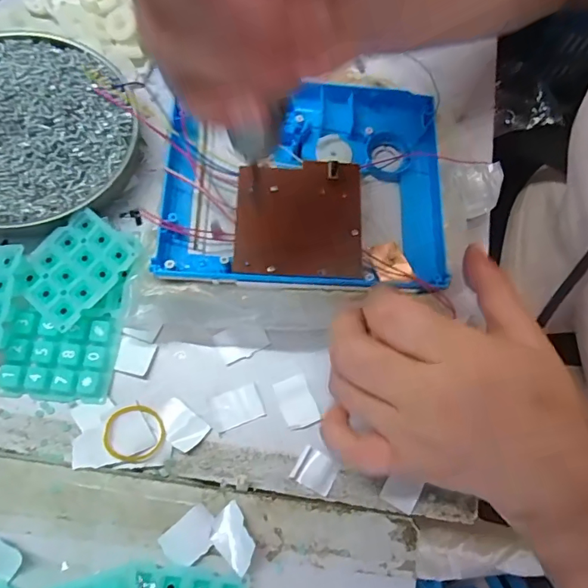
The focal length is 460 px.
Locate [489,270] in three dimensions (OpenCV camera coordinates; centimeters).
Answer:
(10.4, -1.3, 24.0)

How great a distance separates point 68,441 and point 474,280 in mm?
237

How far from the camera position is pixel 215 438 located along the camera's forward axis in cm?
26.6

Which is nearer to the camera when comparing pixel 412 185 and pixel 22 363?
pixel 22 363

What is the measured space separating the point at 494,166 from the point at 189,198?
0.611 ft

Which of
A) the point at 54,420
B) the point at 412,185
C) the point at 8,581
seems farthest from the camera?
the point at 412,185

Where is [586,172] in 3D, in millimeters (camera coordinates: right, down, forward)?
(158, -66, 240)

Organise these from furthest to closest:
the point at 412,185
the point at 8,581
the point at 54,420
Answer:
the point at 412,185, the point at 54,420, the point at 8,581

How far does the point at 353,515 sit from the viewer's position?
24.5 centimetres

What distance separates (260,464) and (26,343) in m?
0.15

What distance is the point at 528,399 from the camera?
0.627 ft

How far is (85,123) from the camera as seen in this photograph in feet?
0.98

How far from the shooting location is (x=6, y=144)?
29.4cm

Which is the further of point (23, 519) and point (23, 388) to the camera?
point (23, 388)

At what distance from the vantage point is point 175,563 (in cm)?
23.2

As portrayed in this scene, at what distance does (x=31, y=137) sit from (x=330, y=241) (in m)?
0.19

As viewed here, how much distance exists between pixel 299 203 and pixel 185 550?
194 mm

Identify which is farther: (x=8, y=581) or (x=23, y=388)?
(x=23, y=388)

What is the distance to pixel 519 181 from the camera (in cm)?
40.0

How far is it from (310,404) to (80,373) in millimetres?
131

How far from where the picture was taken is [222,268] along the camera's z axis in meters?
0.26

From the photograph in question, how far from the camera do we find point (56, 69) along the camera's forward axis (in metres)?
0.30

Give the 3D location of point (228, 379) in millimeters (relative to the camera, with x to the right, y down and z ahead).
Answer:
(-38, 51, 277)
